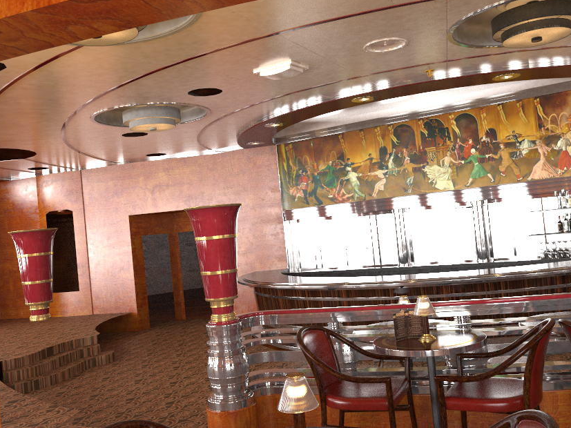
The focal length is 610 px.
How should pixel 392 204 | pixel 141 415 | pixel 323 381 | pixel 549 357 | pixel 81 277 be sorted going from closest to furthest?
1. pixel 323 381
2. pixel 141 415
3. pixel 549 357
4. pixel 392 204
5. pixel 81 277

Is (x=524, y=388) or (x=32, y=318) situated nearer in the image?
(x=524, y=388)

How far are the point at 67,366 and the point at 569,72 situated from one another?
8158 mm

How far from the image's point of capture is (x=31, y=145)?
10100 mm

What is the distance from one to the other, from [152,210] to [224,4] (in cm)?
1163

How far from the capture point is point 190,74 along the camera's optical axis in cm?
669

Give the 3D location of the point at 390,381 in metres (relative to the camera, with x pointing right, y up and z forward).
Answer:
(0.56, -0.90, 3.29)

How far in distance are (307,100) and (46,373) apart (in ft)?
17.5

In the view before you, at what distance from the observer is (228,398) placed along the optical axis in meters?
3.91

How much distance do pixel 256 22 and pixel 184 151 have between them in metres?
7.48

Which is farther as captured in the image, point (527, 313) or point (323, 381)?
point (527, 313)

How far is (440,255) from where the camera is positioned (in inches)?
426

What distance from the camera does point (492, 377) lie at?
3545 millimetres

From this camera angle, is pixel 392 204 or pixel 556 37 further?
pixel 392 204

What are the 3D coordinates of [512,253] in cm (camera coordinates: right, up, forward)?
(379, -66, 1016)

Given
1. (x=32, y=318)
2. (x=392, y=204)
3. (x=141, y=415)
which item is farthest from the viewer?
(x=392, y=204)

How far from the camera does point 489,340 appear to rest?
25.2 feet

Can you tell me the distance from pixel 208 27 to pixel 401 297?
2.78 meters

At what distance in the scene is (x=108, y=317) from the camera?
12.4 meters

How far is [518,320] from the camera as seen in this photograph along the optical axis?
12.2 ft

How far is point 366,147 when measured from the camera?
37.1ft

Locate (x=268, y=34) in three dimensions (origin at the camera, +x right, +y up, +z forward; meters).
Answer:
(-0.15, 1.63, 5.55)

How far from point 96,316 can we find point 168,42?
8.73m
